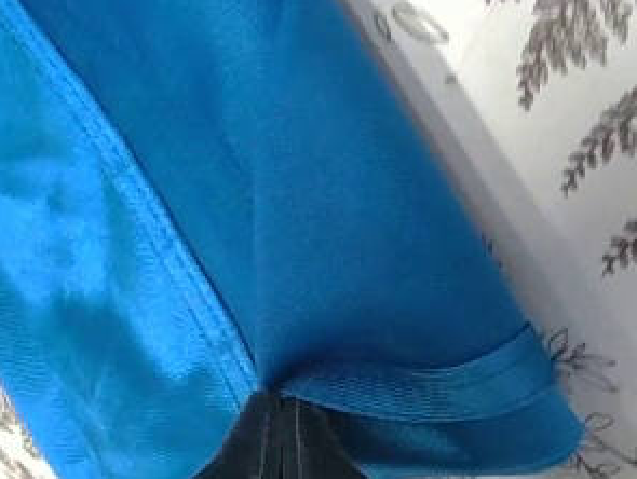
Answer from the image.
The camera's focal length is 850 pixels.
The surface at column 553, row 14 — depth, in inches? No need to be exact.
4
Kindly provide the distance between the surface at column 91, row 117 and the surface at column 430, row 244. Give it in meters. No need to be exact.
0.08
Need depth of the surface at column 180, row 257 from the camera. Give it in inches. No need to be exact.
7
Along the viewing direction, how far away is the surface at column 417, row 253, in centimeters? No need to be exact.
13
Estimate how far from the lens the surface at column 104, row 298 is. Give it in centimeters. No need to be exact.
20
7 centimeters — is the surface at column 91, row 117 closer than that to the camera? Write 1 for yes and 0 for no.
0
